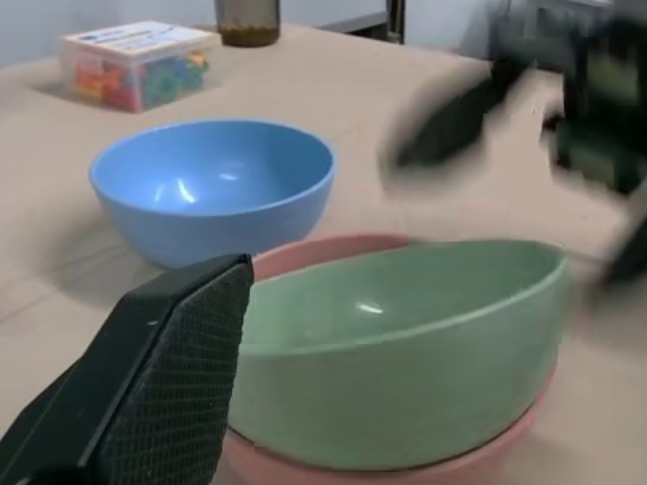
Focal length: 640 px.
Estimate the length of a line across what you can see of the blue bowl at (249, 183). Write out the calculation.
Physical span ≈ 12.8 cm
Endpoints: (104, 208), (333, 169)
Span in pixels = √((333 − 104)² + (208 − 169)²) = 232 px
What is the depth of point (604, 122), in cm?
22.4
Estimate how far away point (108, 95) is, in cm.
62.1
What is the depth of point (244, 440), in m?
0.188
